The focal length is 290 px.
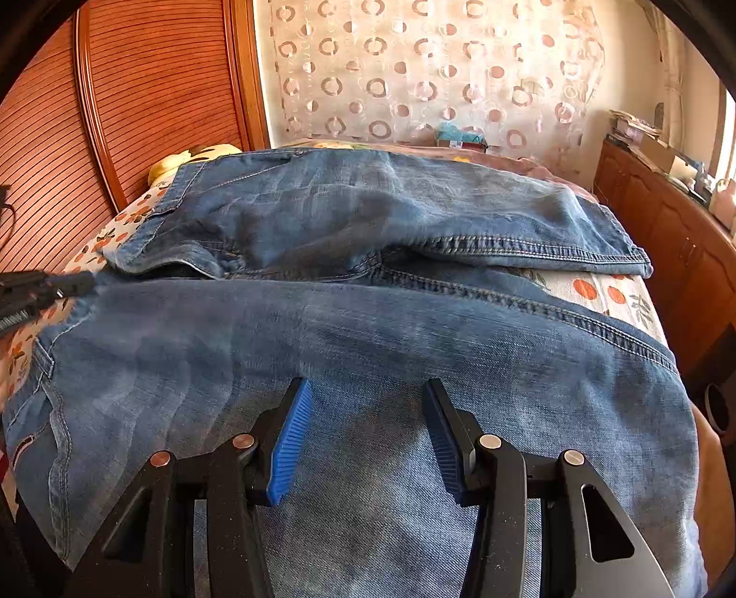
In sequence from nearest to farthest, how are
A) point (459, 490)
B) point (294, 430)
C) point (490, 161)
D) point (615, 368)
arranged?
1. point (459, 490)
2. point (294, 430)
3. point (615, 368)
4. point (490, 161)

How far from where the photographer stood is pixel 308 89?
1.615 m

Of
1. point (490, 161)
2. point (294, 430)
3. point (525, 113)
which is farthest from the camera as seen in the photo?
point (525, 113)

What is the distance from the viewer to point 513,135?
1458mm

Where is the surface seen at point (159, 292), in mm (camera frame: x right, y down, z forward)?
(-130, -5, 148)

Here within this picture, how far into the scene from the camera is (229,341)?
0.420 ft

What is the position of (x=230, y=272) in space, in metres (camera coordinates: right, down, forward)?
(-0.091, -0.018, 0.176)

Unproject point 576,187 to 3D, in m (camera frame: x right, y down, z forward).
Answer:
(0.905, -0.495, 0.965)

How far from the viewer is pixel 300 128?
1.841m

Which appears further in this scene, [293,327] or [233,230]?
[233,230]

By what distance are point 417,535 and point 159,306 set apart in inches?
6.91

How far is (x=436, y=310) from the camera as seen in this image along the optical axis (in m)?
0.134

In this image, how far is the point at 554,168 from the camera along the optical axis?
1.475 m

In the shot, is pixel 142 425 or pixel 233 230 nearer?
pixel 142 425

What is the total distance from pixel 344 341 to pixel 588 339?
12.7 centimetres

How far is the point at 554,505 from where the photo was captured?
1.93 inches

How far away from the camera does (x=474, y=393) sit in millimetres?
111

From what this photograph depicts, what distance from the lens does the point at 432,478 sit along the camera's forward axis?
0.308 ft

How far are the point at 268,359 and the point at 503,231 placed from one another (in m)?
0.158

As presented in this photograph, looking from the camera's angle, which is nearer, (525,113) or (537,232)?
(537,232)

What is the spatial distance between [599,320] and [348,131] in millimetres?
2055

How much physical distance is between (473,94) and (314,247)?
1866 millimetres

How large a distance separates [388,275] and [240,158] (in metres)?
0.273
